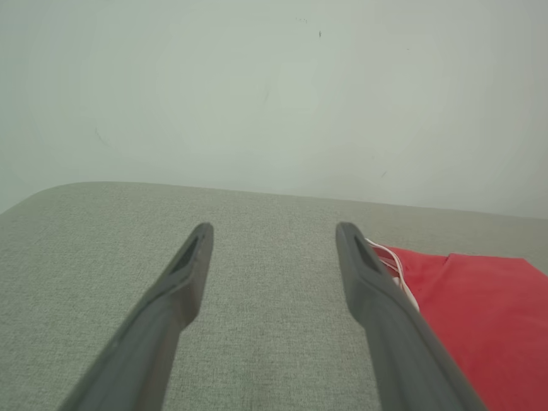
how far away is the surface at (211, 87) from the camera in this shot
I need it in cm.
57.8 cm.

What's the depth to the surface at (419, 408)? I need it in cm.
5.3 cm.

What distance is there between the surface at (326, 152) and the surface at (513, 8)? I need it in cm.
41.3 cm.

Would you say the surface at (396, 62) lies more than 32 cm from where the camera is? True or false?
True.

